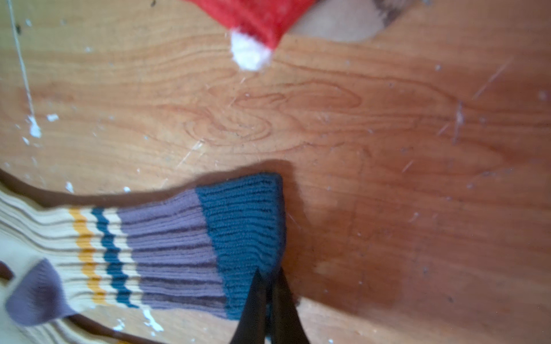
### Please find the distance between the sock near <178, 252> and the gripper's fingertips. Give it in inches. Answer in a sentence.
The sock near <178, 252> sits 2.1 inches from the gripper's fingertips.

